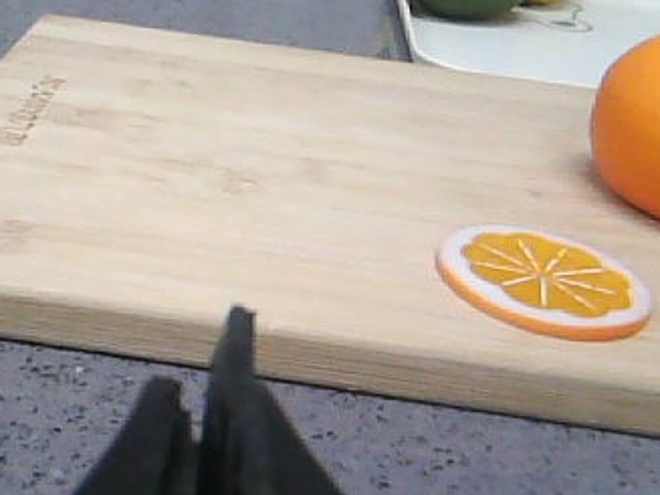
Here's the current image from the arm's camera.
Of pixel [156, 144] and pixel [261, 455], the one sitting further away is pixel [156, 144].
From the viewpoint of this photo, the cutting board @ [235, 221] is 0.298 m away.
The estimated depth of pixel [533, 199] from the camera is 0.350 m.
Of pixel [11, 182] and pixel [128, 13], the one with the larger depth is pixel [128, 13].
The camera sees pixel [606, 350] at a depth of 0.268 m.
As far as I can tell, pixel [517, 405] is 0.261 m from the camera.
